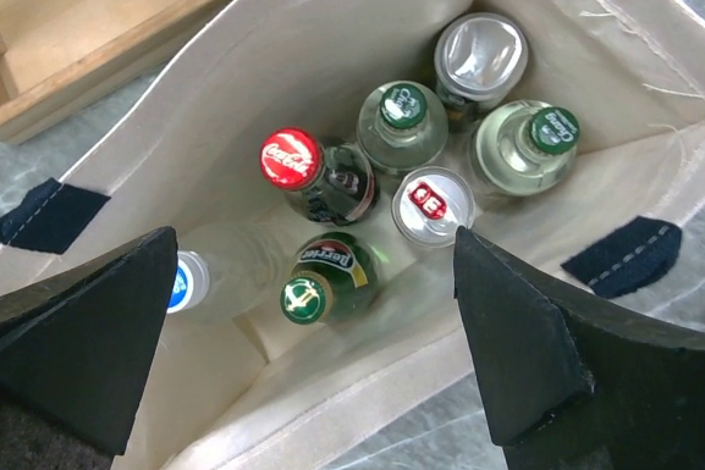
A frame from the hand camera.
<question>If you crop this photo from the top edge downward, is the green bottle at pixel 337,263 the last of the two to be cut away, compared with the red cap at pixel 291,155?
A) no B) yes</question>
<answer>B</answer>
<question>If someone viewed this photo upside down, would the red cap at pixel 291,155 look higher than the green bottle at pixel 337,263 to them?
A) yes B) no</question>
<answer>B</answer>
